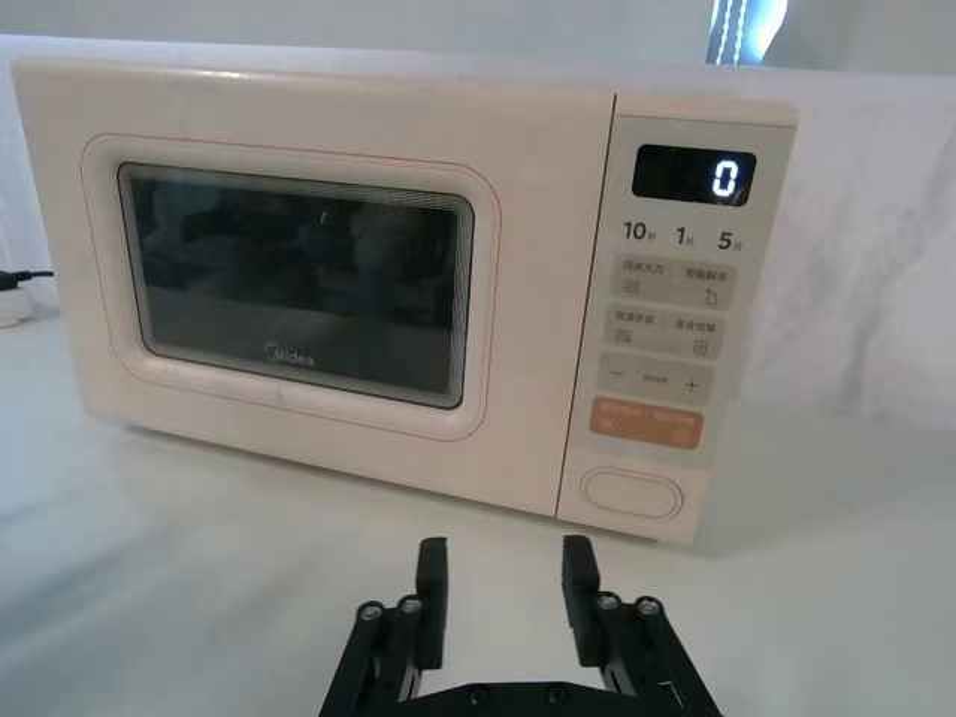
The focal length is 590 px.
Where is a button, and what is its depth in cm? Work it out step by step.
Location: (629, 493)
Endpoints: (580, 483), (681, 502)
Apparent size = √((681 - 580)² + (502 - 483)²) = 103 px
Real size ≈ 5.8 cm
Distance from the camera = focal length · real size / apparent size = 590 · 5.8 / 103 = 33.2 cm
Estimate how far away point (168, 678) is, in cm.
25.5
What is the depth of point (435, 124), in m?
0.289
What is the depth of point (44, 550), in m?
0.319
